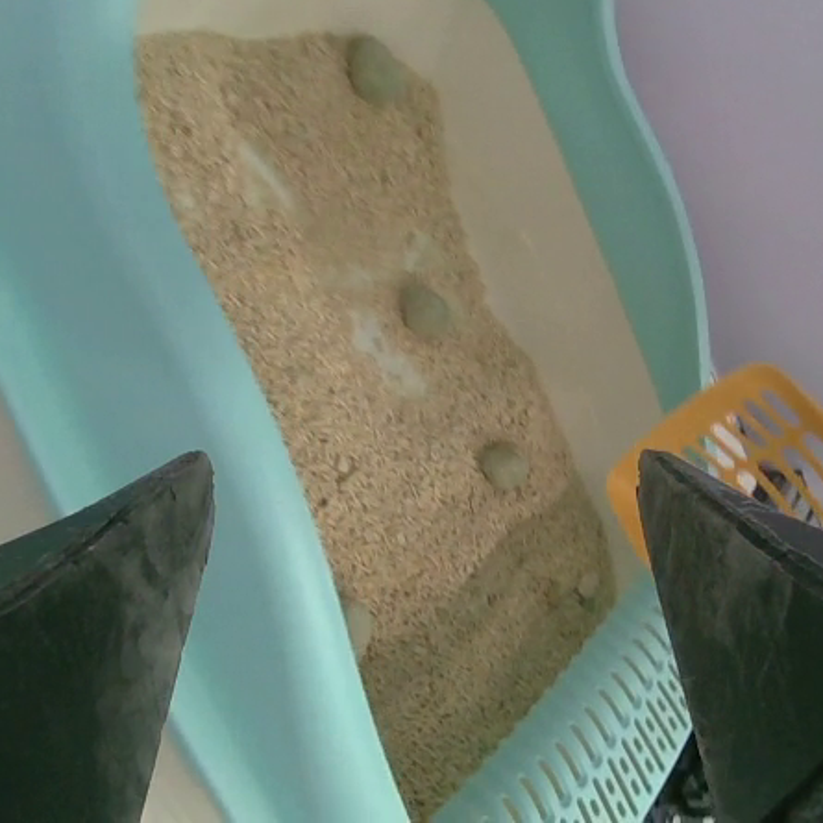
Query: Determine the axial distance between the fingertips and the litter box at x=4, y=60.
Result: 10 cm
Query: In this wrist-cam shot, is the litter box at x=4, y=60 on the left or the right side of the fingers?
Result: Left
